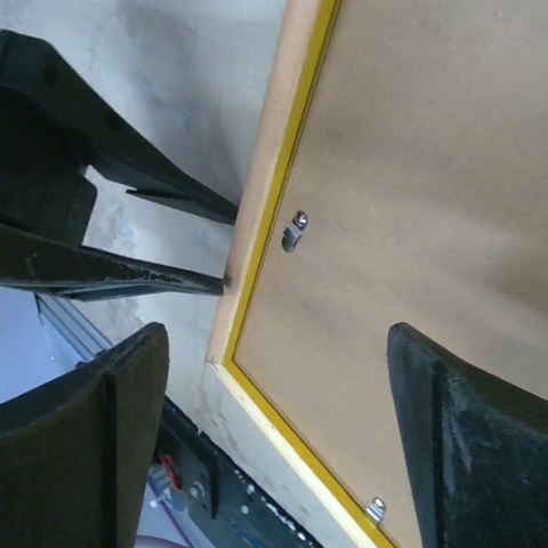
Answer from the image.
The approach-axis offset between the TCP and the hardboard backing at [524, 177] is 3 cm.
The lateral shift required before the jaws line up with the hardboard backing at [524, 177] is 7 cm right.
